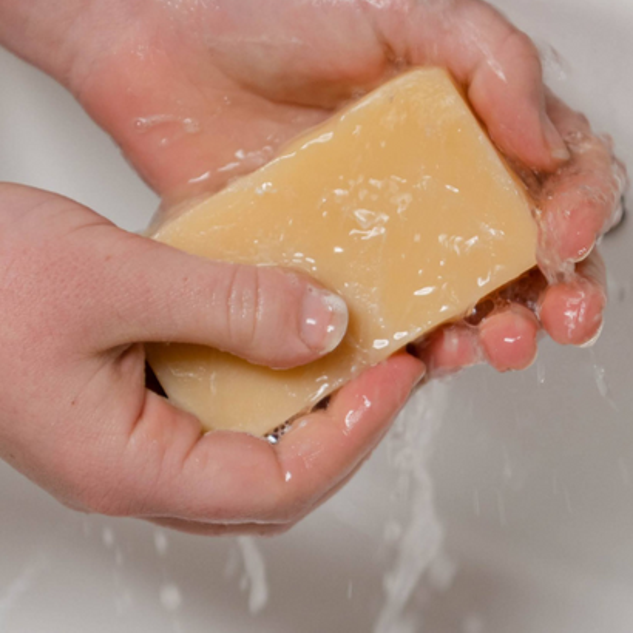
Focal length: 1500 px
Q1. What depth does the camera see the yellow soap located at <357, 241> at?
A1. 34.1 cm

Q2. What depth does the camera see the spot at <467, 396> at?
A2. 45.9 cm

Q3. What depth does the camera see the spot at <159, 280> at?
A3. 32.5 cm

Q4. What depth does the camera see the spot at <499, 119> at?
A4. 35.2 cm

Q5. What depth does the camera see the spot at <436, 244> at?
A5. 33.9 cm

Q6. I'm wondering how far the spot at <499, 119> is from the yellow soap located at <357, 241>.
A6. 4.5 cm

Q7. Please compute the straight-line distance between the spot at <159, 280> and the spot at <467, 396>.
A7. 15.8 cm

